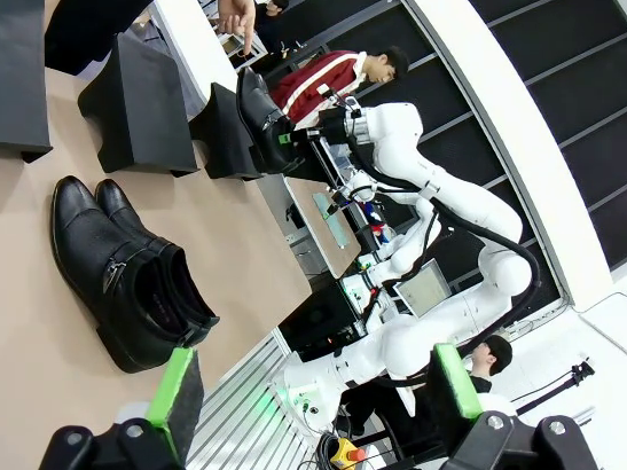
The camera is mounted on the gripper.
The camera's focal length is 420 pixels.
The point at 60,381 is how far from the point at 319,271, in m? 2.175
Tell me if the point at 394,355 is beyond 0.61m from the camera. yes
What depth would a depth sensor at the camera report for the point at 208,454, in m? 0.686
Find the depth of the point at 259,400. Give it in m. 0.950
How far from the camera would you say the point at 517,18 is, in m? 3.847
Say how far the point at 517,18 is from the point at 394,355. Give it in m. 4.490
